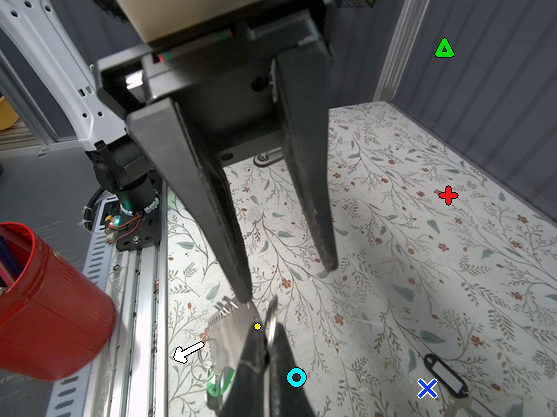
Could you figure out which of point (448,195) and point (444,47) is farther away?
The more distant is point (444,47).

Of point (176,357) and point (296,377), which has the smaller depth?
Point (296,377), by the look of it.

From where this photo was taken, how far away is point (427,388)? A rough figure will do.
Approximately 12 inches.

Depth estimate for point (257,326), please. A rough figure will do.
Roughly 4 inches.

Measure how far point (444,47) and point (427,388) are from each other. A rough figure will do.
I get 29 inches.

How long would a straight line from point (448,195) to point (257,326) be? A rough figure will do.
Just about 22 inches.

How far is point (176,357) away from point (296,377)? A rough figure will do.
12 inches

